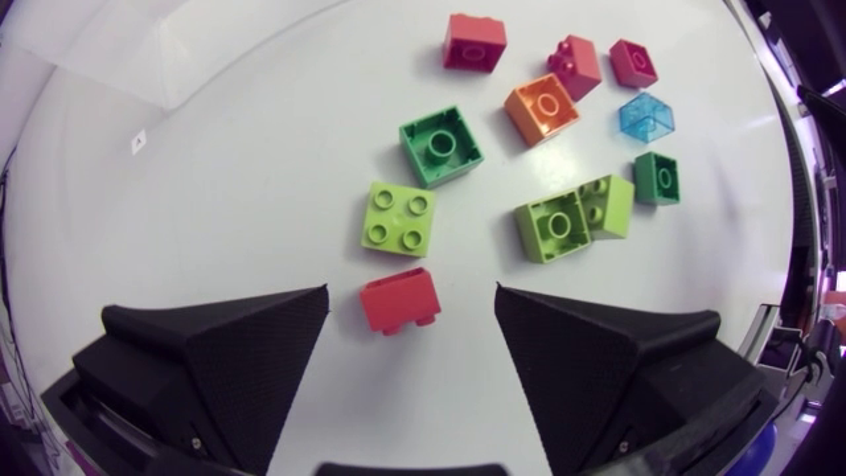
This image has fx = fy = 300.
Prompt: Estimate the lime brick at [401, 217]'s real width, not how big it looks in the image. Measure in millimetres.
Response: 31mm

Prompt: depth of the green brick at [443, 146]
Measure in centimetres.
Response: 15.2cm

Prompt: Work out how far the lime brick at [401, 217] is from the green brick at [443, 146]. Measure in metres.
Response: 0.044m

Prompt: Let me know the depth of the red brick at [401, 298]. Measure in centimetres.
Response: 12.4cm

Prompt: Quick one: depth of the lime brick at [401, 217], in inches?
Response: 5.5in

